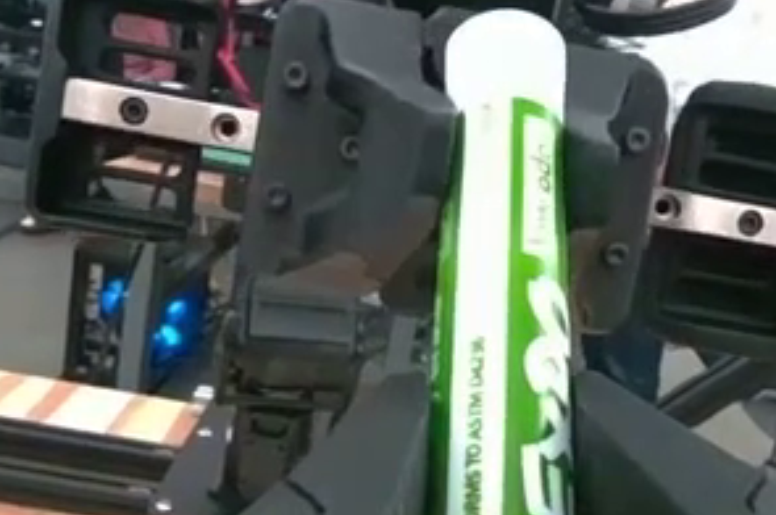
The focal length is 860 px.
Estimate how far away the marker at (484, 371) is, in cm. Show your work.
True span ≈ 1.6 cm
Endpoints: (433, 370), (570, 374)
Apparent span = √((570 - 433)² + (374 - 370)²) = 137 px
Depth = focal length × true span / apparent span = 860 × 1.6 / 137 = 10.0 cm
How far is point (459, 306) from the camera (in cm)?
10.3
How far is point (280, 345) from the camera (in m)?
0.481
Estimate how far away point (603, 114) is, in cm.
16.6
